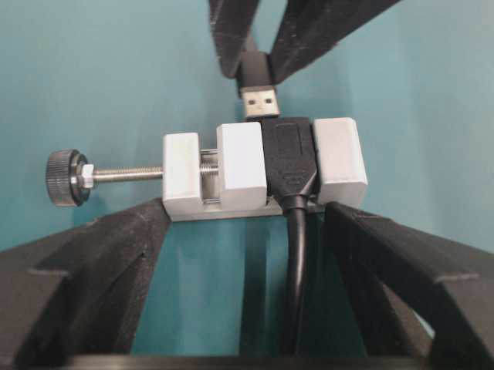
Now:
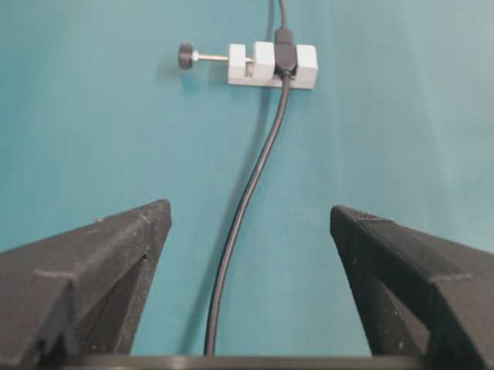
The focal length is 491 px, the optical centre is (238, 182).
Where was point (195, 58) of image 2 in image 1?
[87, 182]
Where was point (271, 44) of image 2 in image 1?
[256, 127]
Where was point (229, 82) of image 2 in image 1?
[173, 218]
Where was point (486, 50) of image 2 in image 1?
out of view
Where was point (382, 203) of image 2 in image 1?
out of view
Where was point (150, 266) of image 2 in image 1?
on the gripper
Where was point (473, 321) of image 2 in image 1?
on the gripper
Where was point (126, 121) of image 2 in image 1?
out of view
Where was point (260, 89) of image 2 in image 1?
[243, 222]
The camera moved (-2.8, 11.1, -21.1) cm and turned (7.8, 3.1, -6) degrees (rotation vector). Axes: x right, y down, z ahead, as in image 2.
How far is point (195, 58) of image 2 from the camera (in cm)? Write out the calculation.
In image 1: (87, 182)
Lens distortion: small
With the camera's turn undone = (87, 182) rotated by (-7.8, -3.1, 6) degrees = (54, 232)
Disparity in y = 232 − 58 = 174 px
Pixels from centre = 232 − 182 = 50 px
Depth = (focal length × move down − pixels from centre × move ahead) ÷ disparity = (491 × 11.1 − 50 × (-21.1)) ÷ 174 = (5450.1 − (-1055)) ÷ 174 = 6505.1 ÷ 174 = 37.4 cm
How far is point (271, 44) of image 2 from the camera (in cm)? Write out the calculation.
In image 1: (256, 127)
Lens distortion: small
With the camera's turn undone = (256, 127) rotated by (-7.8, -3.1, 6) degrees = (232, 195)
Disparity in y = 195 − 44 = 151 px
Pixels from centre = 195 − 182 = 13 px
Depth = (focal length × move down − pixels from centre × move ahead) ÷ disparity = (491 × 11.1 − 13 × (-21.1)) ÷ 151 = (5450.1 − (-274.3)) ÷ 151 = 5724.4 ÷ 151 = 37.9 cm
